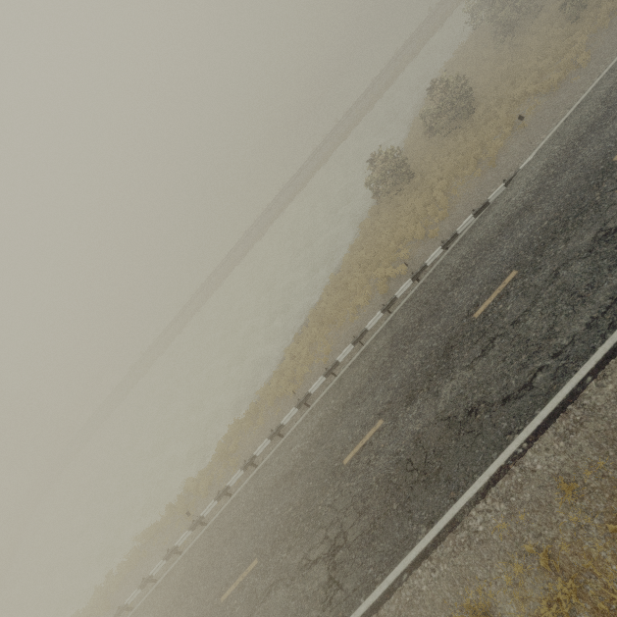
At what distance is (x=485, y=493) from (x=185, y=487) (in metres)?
16.3

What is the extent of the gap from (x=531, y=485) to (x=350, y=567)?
5.92 m

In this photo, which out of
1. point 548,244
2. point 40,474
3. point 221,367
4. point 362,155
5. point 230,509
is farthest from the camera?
point 40,474

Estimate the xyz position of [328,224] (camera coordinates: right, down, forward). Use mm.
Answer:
(1726, -7520, 27984)

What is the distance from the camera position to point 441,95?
1913cm

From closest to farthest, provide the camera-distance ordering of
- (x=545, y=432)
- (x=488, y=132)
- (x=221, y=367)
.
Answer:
1. (x=545, y=432)
2. (x=488, y=132)
3. (x=221, y=367)

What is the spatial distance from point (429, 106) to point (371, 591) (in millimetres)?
24711

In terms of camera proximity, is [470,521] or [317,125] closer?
[470,521]

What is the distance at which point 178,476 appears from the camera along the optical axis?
856 inches

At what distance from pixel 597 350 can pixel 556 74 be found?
1627 centimetres

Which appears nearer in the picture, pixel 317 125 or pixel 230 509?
pixel 230 509

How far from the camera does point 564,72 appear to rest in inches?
632

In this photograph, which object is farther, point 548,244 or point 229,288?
point 229,288

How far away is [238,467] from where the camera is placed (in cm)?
1678

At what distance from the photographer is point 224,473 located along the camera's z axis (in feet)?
57.0

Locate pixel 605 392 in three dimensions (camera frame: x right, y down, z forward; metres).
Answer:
(7.64, 2.17, 8.09)

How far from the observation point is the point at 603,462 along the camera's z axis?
24.1 feet

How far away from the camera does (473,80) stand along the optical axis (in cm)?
2255

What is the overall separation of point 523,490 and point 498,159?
15.3 m
